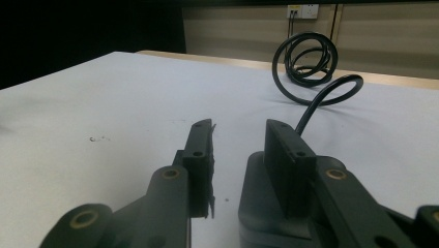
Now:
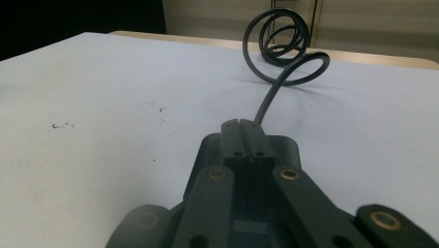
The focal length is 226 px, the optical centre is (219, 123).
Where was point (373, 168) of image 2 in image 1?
[416, 193]
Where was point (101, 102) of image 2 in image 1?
[135, 118]
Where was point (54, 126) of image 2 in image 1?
[91, 139]
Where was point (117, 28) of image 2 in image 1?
[143, 48]
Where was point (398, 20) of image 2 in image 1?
[420, 41]
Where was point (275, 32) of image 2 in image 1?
[301, 54]
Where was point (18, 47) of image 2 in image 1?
[53, 64]
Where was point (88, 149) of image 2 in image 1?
[125, 162]
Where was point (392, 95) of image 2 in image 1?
[428, 118]
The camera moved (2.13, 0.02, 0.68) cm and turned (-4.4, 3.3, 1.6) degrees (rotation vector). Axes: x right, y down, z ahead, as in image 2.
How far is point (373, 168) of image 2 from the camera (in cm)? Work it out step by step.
Same point in image 1: (416, 193)
Lens distortion: small
Corrected for the turn = (416, 193) rotated by (4.4, -3.3, -1.6) degrees = (392, 167)
Parallax in x = 392 - 373 = 19 px
Pixels from centre = 392 - 219 = 173 px
Depth = (focal length * move right - pixels from centre * move ahead) / parallax = (226 * 2.13 - 173 * 0.68) / 19 = (481.38 - 117.64) / 19 = 363.74 / 19 = 19.1 cm
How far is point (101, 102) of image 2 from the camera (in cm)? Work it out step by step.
Same point in image 1: (135, 118)
Lens distortion: small
Corrected for the turn = (135, 118) rotated by (4.4, -3.3, -1.6) degrees = (119, 103)
Parallax in x = 119 - 101 = 18 px
Pixels from centre = 119 - 219 = -100 px
Depth = (focal length * move right - pixels from centre * move ahead) / parallax = (226 * 2.13 - (-100) * 0.68) / 18 = (481.38 - (-68)) / 18 = 549.38 / 18 = 30.5 cm
